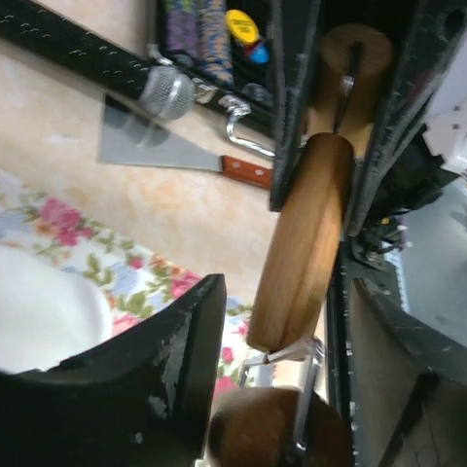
the dumpling wrapper at (20, 315) forward offset from fingertips along the gripper's pointing direction (centimetres): 4.7
the microphone at (152, 85) side-to-side offset from the jaws (centimetres): 12.5 to the left
TCP to the microphone at (152, 85) along tool axis (centimetres): 27.9
tool tip to the wooden roller at (299, 267) along axis (centimetres): 0.6
